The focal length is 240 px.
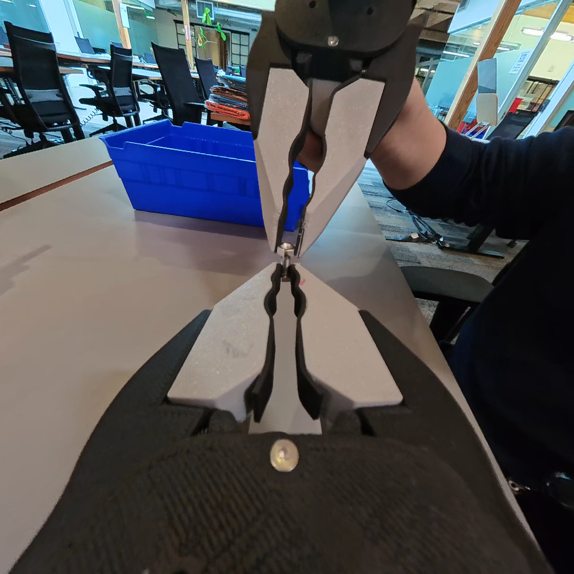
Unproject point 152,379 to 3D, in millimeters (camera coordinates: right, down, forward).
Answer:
(-38, 27, 69)

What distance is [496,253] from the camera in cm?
216.5

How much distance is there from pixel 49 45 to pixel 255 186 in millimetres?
3142

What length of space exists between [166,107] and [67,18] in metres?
3.599

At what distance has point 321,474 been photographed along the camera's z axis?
4.7 centimetres

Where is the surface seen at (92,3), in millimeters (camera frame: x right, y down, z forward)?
(-4026, -5865, 4986)

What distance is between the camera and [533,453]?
0.742 feet

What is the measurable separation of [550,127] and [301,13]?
5404mm

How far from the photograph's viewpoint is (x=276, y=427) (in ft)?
0.574

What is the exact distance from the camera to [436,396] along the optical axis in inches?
2.55

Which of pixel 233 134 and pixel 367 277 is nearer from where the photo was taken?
pixel 367 277

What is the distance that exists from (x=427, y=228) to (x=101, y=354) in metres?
2.683

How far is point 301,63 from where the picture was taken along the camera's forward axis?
0.134 m

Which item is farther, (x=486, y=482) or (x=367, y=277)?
(x=367, y=277)

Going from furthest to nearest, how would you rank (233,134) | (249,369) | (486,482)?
(233,134) → (249,369) → (486,482)

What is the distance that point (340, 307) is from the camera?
97mm

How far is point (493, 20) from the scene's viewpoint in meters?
2.856
